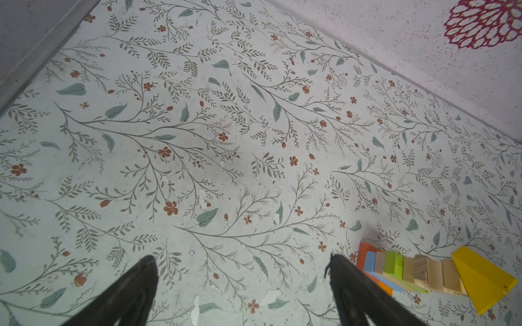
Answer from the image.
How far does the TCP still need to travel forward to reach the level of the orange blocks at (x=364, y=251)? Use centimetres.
13.8
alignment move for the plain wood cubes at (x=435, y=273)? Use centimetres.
right by 22.4; down by 11.9
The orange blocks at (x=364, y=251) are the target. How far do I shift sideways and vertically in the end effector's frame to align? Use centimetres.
right by 19.5; down by 16.7
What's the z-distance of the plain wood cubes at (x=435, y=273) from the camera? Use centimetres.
21.5
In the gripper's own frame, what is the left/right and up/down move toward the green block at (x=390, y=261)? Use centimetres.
right by 20.4; down by 14.3
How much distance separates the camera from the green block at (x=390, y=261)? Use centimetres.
25.5
